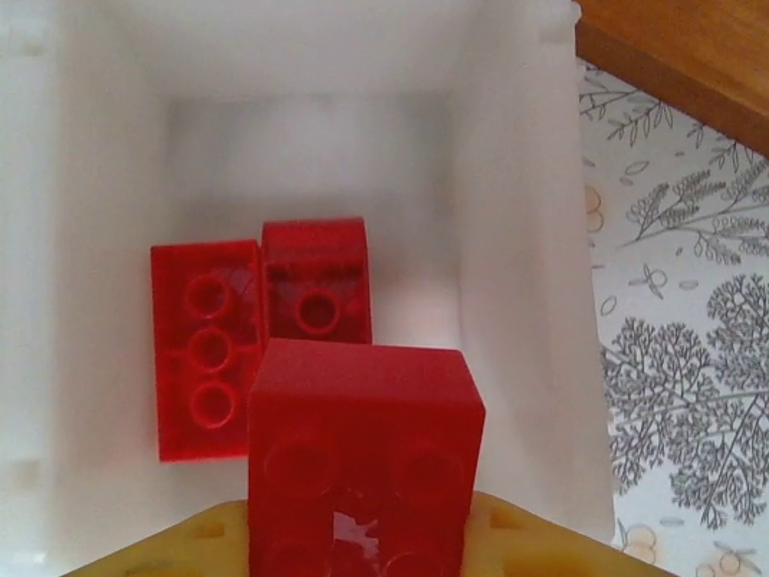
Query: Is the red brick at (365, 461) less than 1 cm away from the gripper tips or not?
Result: No.
